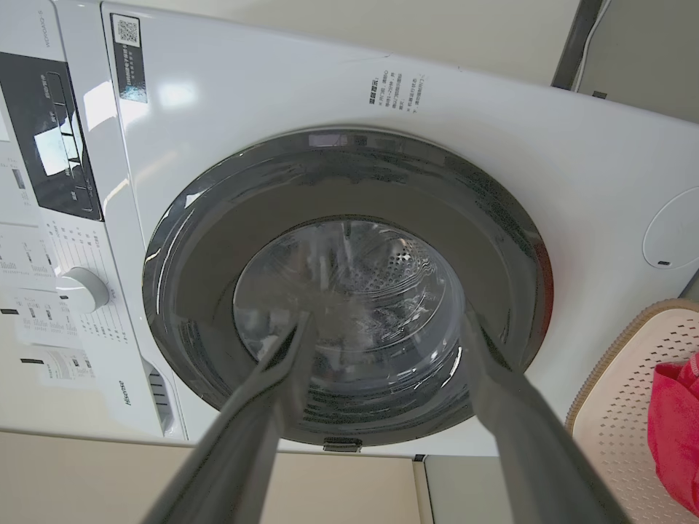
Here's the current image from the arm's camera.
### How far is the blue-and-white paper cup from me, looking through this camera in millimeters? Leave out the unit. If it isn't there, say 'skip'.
skip

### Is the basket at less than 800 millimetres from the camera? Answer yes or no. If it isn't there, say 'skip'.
Yes

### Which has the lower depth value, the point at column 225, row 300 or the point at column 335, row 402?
point at column 225, row 300

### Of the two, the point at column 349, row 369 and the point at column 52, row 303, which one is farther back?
point at column 52, row 303

